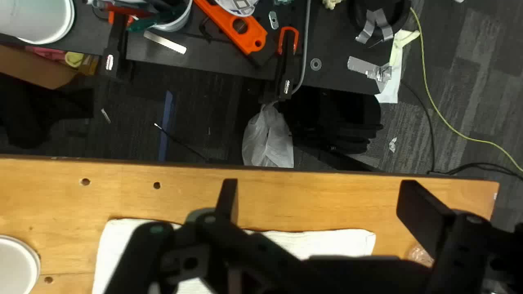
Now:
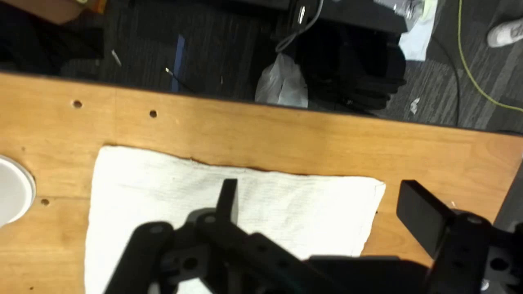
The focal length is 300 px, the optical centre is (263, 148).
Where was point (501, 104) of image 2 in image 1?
[472, 139]
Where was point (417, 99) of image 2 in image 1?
[395, 138]
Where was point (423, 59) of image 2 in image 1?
[396, 101]
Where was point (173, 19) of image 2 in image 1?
[161, 78]
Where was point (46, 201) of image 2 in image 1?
[50, 279]
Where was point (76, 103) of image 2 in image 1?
[84, 180]
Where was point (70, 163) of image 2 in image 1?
[76, 239]
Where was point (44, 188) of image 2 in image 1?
[49, 266]
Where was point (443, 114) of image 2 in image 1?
[420, 151]
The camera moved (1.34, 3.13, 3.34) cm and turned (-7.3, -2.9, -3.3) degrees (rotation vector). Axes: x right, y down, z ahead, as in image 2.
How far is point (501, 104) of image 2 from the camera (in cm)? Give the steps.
In image 1: (472, 139)
Lens distortion: small
Without the rotation = (472, 139) rotated by (7.3, 2.9, 3.3) degrees = (499, 112)
Parallax in y = 112 - 104 = 8 px, too small to triangulate
Estimated depth ≈ 139.1 cm
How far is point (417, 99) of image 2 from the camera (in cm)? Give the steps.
In image 1: (395, 138)
Lens distortion: small
Without the rotation = (395, 138) rotated by (7.3, 2.9, 3.3) degrees = (417, 107)
Parallax in y = 107 - 99 = 8 px, too small to triangulate
Estimated depth ≈ 130.5 cm
